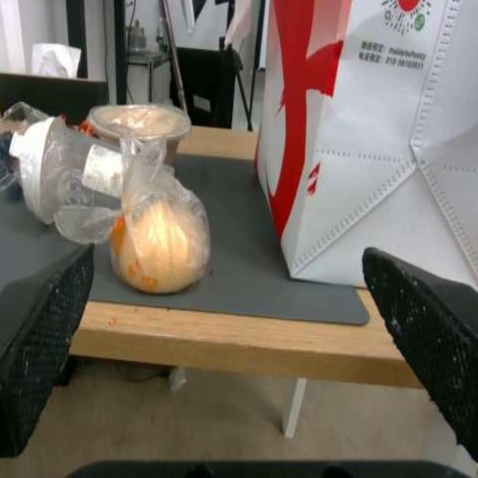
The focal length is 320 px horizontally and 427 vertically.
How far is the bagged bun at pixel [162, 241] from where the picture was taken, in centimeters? 27.3 centimeters
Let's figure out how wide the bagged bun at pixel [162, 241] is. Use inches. 3.1 inches
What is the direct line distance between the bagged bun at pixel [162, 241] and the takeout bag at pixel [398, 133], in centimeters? 20.8 centimeters
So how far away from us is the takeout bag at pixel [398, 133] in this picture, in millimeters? 264 millimeters
